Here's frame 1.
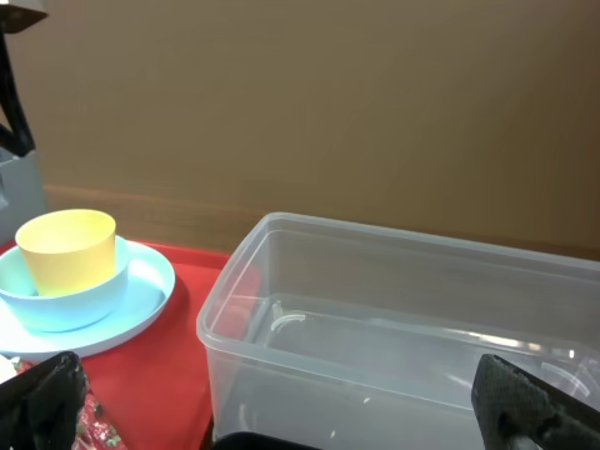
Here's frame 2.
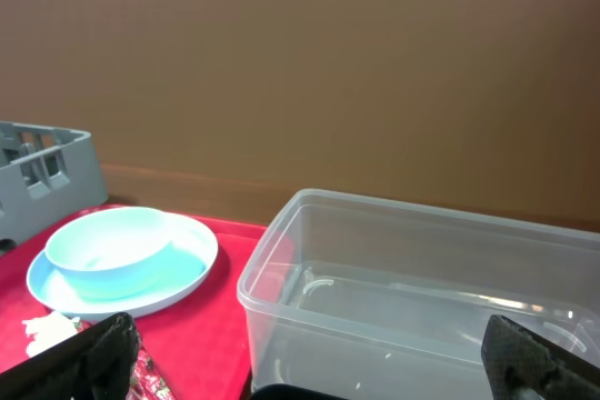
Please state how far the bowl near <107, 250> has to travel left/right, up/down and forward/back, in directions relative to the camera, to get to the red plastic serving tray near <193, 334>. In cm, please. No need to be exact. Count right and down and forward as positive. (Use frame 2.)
[13, 6, -9]
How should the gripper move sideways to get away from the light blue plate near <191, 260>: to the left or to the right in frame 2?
right
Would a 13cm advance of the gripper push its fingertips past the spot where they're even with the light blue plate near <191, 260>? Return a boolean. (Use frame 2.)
false
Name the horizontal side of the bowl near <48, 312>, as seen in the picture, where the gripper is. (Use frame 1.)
right
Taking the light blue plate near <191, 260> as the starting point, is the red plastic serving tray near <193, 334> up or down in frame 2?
down
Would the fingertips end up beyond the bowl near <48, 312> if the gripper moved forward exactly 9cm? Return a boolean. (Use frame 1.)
false
